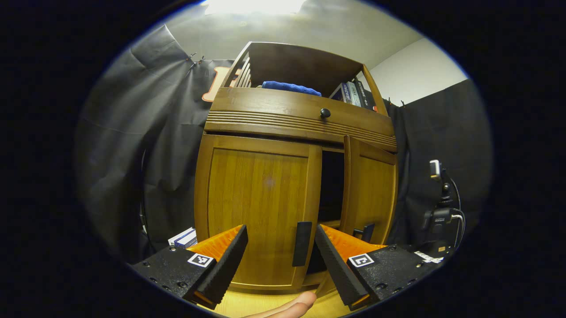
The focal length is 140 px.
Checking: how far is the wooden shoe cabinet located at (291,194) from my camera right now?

~28.5 centimetres

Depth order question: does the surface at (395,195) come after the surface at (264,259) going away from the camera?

yes

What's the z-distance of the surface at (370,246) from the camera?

~8.0 centimetres

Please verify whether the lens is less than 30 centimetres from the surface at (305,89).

no

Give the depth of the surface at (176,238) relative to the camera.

~26.0 centimetres

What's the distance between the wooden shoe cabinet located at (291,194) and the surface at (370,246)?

~21.2 centimetres

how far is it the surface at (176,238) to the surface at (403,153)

~138.2 centimetres

